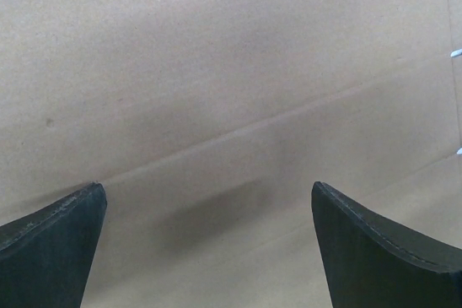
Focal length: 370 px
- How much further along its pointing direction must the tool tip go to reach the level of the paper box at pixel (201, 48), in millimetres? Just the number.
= 49
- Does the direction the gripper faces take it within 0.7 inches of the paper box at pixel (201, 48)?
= No.
